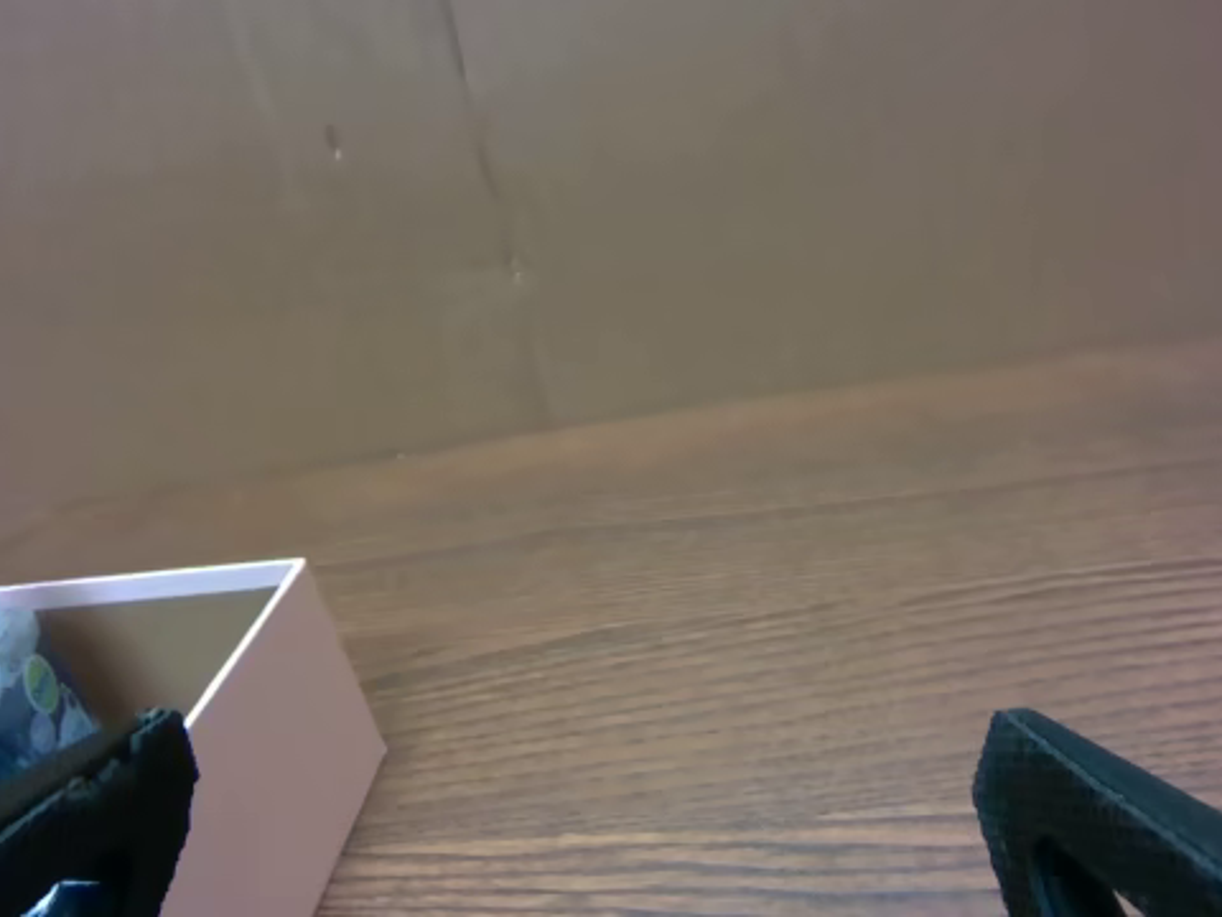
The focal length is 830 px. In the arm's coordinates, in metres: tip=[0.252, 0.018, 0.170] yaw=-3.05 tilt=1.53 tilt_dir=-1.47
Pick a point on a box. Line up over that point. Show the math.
Box: at (288, 704)
Where the gripper would land: below the image
Offset right in the image: about -0.129 m
Offset up in the image: about 0.154 m
Image right, in the arm's axes = (cos(yaw), sin(yaw)) = (cos(-3.05), sin(-3.05)) = (-0.996, -0.091)
Image up, in the arm's axes = (-sin(yaw), cos(yaw)) = (0.091, -0.996)
Move = offset right * image right + offset up * image up = -0.129 * (-0.996, -0.091) + 0.154 * (0.091, -0.996) = (0.142, -0.142) m
New position = tip + move = (0.252, 0.018) + (0.142, -0.142) = (0.394, -0.124) m
Distance to move = sqrt(0.142^2 + (-0.142)^2) = 0.201 m
Lined up before moving (within 0.02 m)? 0.201 >= 0.02, so no
